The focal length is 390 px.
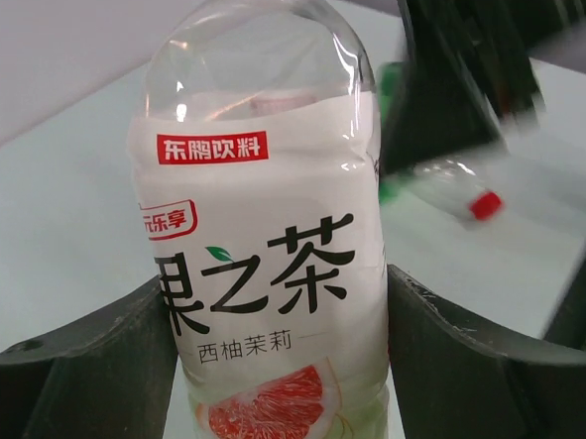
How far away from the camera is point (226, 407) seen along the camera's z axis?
122 mm

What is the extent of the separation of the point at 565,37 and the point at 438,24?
0.185 ft

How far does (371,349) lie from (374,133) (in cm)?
6.5

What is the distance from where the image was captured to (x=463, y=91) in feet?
0.642

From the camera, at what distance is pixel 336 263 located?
11.0 centimetres

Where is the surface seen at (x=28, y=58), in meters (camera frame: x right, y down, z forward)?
(-0.375, -0.227, 0.544)

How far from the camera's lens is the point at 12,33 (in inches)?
20.31

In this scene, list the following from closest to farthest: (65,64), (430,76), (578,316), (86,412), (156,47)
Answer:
1. (86,412)
2. (430,76)
3. (578,316)
4. (65,64)
5. (156,47)

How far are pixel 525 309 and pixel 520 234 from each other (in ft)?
0.296

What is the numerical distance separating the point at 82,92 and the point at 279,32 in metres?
0.635

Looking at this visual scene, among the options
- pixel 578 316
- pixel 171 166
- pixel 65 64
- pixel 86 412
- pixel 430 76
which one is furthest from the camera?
pixel 65 64

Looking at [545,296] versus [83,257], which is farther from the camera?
[83,257]

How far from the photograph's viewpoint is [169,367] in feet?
0.394

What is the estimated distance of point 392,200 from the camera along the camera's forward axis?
0.457 m

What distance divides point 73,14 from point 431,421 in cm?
68.1

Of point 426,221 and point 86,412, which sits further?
point 426,221

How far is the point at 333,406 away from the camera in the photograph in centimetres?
12.1

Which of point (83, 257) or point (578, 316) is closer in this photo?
point (578, 316)

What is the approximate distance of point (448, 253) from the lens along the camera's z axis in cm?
41.0

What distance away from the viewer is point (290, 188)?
0.104m

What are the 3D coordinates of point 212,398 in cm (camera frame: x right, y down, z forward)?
(-2.6, 5.7, 12.2)

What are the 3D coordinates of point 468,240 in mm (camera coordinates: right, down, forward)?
(190, 23, 419)

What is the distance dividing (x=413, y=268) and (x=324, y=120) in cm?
32.9
